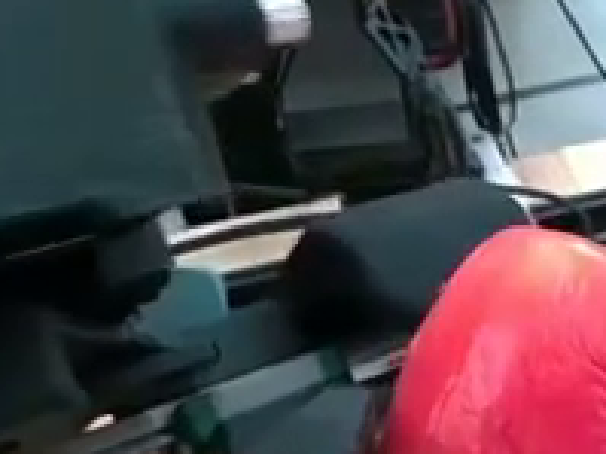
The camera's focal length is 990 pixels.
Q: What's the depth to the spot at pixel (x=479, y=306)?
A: The depth is 9.5 centimetres.
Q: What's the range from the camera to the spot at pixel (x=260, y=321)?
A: 16.8 centimetres.
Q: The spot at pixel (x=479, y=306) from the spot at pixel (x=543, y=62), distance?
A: I'd say 327.6 centimetres.
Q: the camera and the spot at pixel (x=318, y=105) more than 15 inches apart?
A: yes
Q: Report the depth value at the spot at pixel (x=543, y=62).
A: Its depth is about 322.5 centimetres.
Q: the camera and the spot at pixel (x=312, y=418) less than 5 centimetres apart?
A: no
